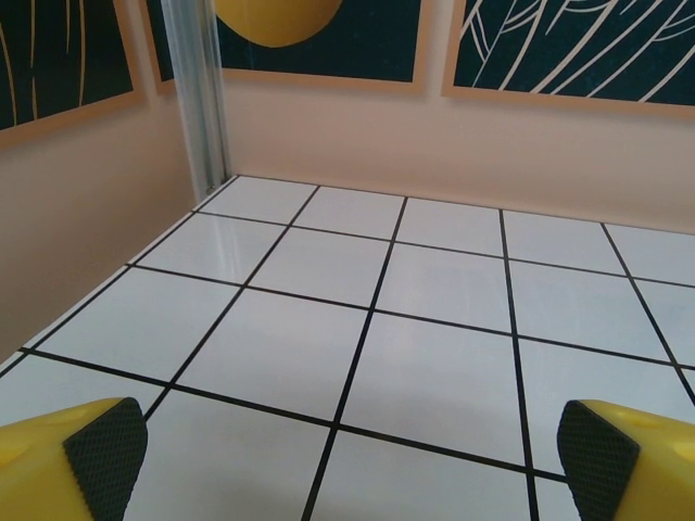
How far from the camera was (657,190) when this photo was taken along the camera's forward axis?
437mm

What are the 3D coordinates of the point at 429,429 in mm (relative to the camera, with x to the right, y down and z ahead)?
(45, 89, 229)

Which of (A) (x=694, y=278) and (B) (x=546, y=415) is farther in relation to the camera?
(A) (x=694, y=278)

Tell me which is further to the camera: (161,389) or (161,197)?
(161,197)

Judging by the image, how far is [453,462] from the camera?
21.3 cm

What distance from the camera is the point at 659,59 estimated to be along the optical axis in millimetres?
381

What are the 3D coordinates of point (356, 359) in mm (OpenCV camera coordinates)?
(7, 61, 270)

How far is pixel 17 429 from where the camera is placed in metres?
0.08

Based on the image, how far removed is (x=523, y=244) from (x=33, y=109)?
0.41 meters

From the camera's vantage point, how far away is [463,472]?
20.9cm

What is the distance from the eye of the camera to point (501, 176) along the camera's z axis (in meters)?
0.47

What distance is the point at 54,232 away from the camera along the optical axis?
32.8 centimetres

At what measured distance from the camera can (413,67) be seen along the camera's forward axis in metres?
0.43

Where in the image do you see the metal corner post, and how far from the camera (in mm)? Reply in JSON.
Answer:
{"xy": [201, 98], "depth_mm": 474}

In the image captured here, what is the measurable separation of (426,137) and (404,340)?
0.27 m

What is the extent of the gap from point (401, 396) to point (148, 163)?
1.115 feet

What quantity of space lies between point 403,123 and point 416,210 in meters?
0.10
